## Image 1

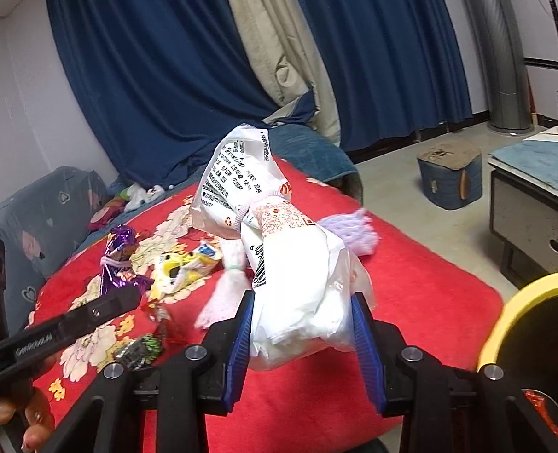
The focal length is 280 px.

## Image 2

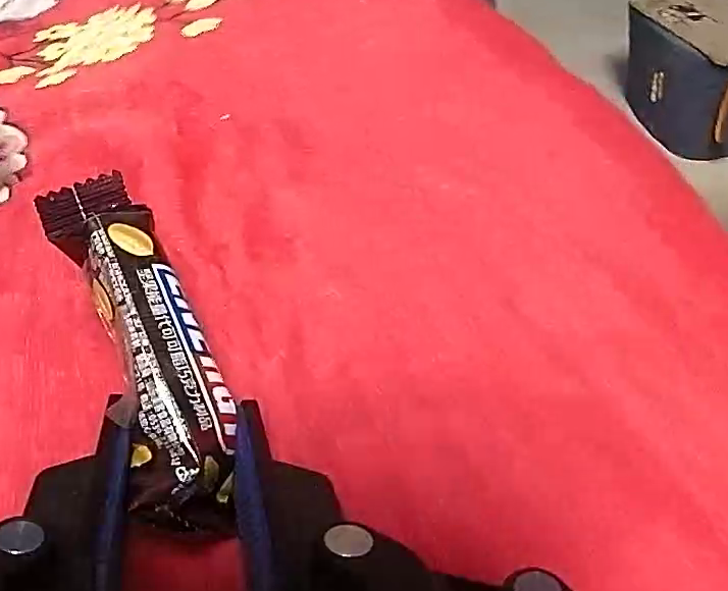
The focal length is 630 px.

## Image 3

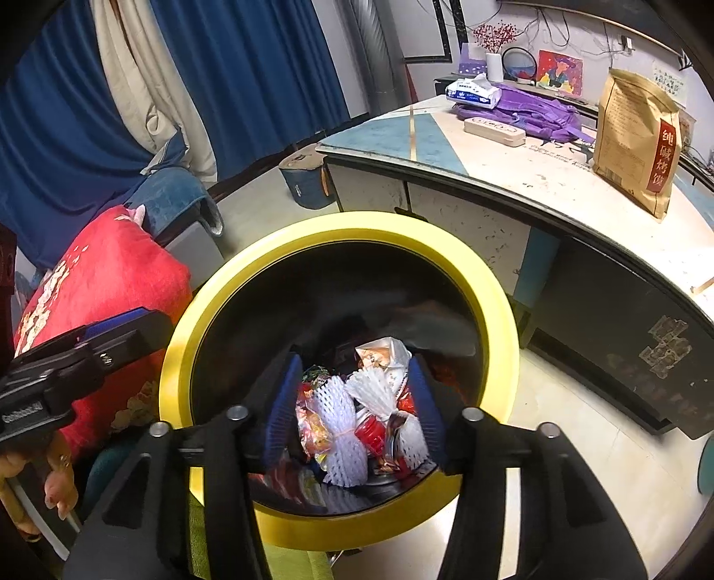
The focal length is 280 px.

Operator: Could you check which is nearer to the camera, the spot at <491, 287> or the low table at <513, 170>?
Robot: The spot at <491, 287>.
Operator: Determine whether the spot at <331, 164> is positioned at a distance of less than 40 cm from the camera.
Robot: No.
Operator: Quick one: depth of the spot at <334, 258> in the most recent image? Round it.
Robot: 28 cm.
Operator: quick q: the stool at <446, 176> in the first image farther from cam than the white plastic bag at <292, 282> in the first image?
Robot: Yes.
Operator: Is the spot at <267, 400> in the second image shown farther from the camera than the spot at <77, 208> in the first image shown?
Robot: No.
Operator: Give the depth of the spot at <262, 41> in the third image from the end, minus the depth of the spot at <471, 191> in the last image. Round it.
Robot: 98 cm.
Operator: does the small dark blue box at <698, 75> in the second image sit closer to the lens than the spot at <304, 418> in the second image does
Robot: No.
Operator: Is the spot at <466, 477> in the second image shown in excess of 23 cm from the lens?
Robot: No.
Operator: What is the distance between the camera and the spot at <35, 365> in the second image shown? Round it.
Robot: 14 cm.
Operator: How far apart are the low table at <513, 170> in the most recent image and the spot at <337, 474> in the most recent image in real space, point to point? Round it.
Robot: 56 cm.
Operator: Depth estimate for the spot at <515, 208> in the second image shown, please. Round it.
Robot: 17 cm.
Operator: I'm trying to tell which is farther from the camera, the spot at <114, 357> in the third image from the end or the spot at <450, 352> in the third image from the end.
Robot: The spot at <114, 357> in the third image from the end.
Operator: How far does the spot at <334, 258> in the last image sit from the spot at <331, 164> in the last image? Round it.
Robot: 55 cm.
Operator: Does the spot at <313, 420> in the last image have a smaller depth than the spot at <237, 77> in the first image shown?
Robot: Yes.
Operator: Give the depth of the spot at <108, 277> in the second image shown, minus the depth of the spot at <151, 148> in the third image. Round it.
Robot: -102 cm.
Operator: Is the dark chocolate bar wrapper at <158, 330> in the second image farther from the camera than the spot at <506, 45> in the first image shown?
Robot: No.
